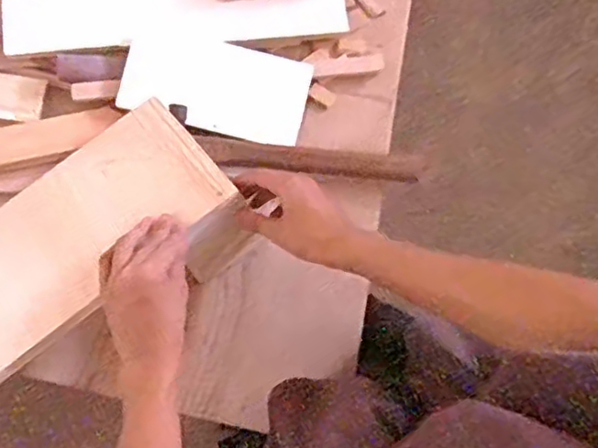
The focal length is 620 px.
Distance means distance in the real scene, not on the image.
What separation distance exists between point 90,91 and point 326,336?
1.345ft

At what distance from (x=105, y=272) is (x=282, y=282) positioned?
0.702 ft

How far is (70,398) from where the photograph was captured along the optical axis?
0.622 metres

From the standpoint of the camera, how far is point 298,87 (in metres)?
0.765

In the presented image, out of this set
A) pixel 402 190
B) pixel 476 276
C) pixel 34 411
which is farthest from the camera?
pixel 402 190

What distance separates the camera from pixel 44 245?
66.8 cm

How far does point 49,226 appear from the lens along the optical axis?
0.674 metres

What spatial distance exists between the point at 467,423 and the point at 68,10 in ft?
2.075

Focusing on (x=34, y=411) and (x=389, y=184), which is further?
(x=389, y=184)

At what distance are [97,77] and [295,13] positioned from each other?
0.865 ft

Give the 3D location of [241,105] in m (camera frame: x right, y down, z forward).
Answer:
(-0.070, -0.144, 0.745)

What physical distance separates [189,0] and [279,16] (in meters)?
0.115

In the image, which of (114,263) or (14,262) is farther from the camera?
(14,262)

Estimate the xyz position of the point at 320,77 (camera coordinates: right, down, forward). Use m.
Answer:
(0.027, -0.192, 0.810)

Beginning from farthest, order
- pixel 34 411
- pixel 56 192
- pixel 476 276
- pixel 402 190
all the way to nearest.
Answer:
1. pixel 402 190
2. pixel 56 192
3. pixel 34 411
4. pixel 476 276

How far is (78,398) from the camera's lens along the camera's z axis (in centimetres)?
62.6

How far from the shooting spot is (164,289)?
576 millimetres

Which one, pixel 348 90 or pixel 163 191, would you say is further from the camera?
pixel 348 90

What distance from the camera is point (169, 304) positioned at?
57.8cm

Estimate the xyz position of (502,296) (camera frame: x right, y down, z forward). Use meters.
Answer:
(0.152, 0.054, 0.498)

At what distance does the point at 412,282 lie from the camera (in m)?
0.565

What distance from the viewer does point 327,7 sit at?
78.5cm

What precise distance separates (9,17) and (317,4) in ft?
1.265
